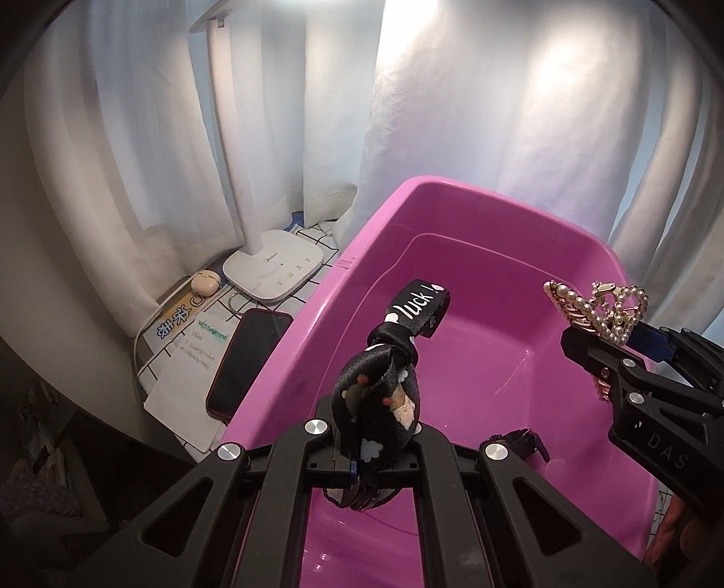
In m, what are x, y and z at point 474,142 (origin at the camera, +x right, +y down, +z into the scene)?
(0.135, -0.194, 0.278)

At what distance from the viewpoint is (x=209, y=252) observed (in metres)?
0.400

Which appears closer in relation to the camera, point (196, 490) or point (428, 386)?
point (196, 490)

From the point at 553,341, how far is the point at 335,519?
32.4cm

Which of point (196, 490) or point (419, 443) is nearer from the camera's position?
point (196, 490)

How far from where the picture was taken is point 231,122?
0.267 metres

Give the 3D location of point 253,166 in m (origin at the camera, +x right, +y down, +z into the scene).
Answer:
(-0.165, -0.205, 0.361)

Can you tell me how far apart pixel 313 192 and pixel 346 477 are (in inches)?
17.81

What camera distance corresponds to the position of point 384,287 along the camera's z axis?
24.8 centimetres

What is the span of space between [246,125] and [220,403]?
36.8 cm

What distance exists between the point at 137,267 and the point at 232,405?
10.62 inches

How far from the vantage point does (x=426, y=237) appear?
0.989 ft

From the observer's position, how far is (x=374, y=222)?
0.670 ft

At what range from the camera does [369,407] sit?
0.078m

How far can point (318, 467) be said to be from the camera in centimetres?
6.8

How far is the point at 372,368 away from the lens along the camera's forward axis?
0.276 ft

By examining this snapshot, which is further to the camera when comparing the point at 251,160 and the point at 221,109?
the point at 251,160
